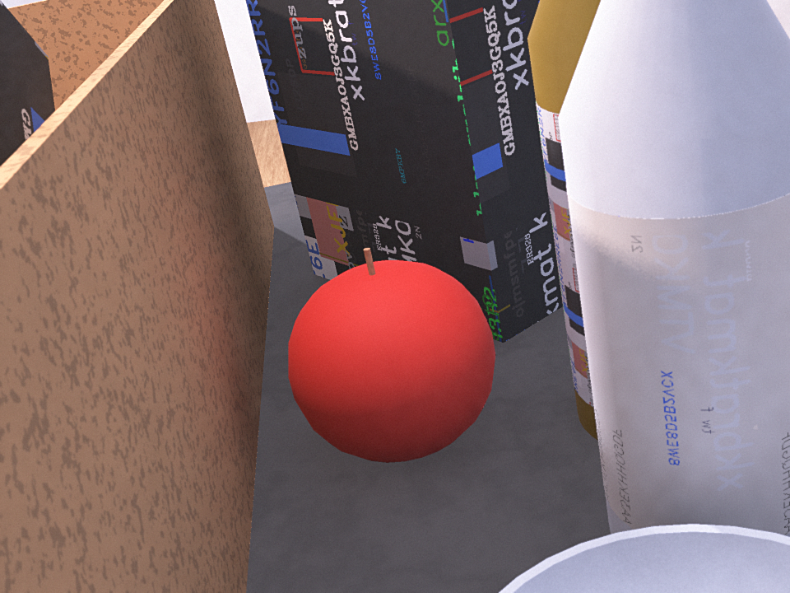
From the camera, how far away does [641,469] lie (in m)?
0.28

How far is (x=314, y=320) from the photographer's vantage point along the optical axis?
1.155 feet

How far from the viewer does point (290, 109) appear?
505 mm

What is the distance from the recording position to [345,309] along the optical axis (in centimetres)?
34.6

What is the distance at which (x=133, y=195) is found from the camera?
28.9 cm

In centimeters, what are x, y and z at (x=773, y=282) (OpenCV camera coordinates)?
(9.6, -0.4, 24.5)

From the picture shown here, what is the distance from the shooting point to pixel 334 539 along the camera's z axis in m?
0.34

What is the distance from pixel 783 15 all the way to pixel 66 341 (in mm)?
3724

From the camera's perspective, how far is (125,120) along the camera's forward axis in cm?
29.9

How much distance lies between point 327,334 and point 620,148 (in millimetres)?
142

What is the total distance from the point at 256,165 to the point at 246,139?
0.03 m

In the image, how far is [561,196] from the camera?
326 millimetres

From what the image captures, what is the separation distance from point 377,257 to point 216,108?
113 mm

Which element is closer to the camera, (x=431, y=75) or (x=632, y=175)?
(x=632, y=175)

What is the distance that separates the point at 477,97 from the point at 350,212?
0.12 meters

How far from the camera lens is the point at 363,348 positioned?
13.27 inches

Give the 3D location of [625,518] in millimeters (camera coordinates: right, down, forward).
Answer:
(71, 68, 297)

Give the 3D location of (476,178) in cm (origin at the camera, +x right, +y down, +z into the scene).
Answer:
(3.5, -5.0, 41.2)

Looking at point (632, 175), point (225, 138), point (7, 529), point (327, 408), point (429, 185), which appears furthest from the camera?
point (225, 138)

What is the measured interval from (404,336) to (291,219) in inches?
13.18

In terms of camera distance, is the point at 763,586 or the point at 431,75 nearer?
the point at 763,586

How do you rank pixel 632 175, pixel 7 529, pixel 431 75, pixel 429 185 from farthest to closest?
pixel 429 185 → pixel 431 75 → pixel 632 175 → pixel 7 529
